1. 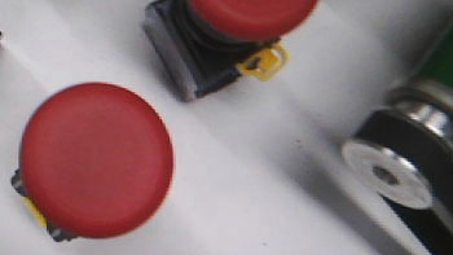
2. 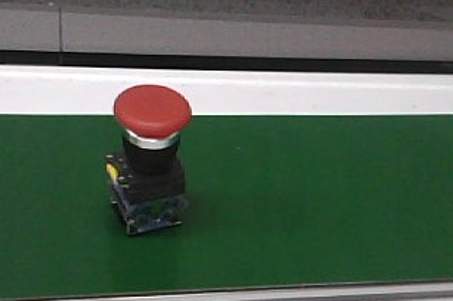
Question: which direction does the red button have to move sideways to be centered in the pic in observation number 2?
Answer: right

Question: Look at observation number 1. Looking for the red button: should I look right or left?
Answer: left

